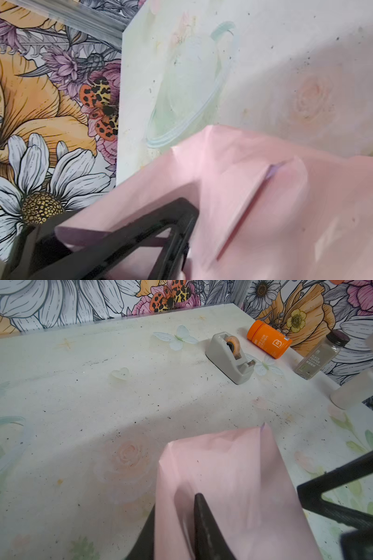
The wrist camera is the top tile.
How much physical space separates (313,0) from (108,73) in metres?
0.626

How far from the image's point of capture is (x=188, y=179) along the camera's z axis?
0.150 m

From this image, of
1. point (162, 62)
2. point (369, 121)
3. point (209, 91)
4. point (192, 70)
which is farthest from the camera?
point (162, 62)

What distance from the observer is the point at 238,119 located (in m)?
0.326

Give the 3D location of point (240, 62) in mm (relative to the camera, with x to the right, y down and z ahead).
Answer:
(69, -87, 340)

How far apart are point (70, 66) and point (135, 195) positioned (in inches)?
26.55

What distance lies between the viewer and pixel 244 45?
34.0 centimetres

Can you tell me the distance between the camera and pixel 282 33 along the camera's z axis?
0.939 feet

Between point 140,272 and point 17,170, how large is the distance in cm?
59.8

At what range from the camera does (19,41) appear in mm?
715

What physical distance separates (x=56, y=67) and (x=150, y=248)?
2.237 ft

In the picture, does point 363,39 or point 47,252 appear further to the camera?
point 363,39

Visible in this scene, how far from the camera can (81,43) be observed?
30.75 inches

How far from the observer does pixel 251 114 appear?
0.307 metres

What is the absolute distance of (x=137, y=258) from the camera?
14.7 centimetres

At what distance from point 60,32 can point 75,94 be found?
138 mm

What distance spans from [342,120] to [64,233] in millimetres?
210

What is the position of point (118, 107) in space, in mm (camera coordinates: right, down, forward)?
(-169, -73, 793)

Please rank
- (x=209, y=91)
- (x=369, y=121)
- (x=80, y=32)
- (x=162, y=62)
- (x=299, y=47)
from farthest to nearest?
(x=80, y=32)
(x=162, y=62)
(x=209, y=91)
(x=299, y=47)
(x=369, y=121)

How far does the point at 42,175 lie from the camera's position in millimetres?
672

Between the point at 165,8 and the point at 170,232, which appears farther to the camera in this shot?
the point at 165,8

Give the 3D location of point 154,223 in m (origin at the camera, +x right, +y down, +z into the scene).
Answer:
(-0.015, 0.039, 0.134)

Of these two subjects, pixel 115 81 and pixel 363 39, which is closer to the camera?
pixel 363 39
